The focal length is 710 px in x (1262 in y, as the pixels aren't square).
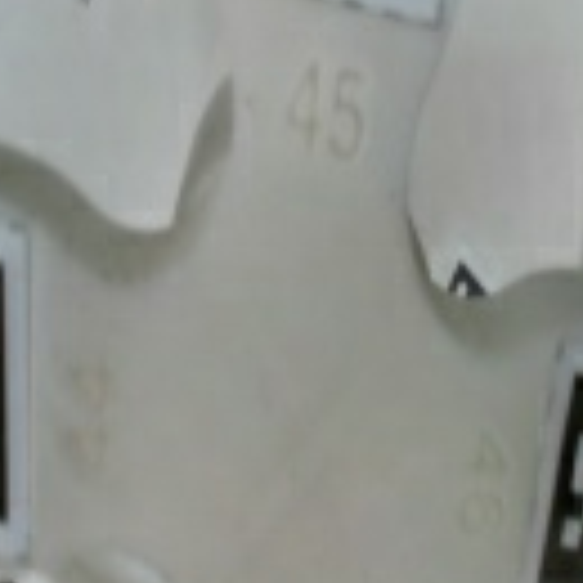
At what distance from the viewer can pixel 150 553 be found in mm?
93

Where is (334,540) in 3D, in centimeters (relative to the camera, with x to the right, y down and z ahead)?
(0.6, 1.8, 9.2)

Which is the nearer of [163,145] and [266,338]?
[266,338]

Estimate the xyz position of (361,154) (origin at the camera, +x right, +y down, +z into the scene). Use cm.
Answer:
(0.8, -0.9, 8.4)

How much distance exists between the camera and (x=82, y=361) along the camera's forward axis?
0.089 meters

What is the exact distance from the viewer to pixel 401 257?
3.40 inches

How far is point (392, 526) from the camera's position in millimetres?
92

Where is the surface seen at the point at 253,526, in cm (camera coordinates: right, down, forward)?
(-0.5, 1.7, 9.1)

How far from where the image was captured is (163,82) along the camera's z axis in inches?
7.57

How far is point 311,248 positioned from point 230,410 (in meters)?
0.015

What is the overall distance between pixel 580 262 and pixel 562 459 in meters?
0.120

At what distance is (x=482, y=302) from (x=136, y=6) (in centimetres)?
12.2

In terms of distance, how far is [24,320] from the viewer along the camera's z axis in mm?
89

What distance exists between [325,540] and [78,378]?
0.033 metres

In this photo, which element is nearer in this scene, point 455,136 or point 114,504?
point 114,504

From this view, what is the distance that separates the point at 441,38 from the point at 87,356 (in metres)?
0.048

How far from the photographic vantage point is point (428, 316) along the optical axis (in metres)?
0.088

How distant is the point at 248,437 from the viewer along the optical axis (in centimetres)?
8.9

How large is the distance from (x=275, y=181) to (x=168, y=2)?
113 millimetres

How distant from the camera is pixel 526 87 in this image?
193 millimetres

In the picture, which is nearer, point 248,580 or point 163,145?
point 248,580
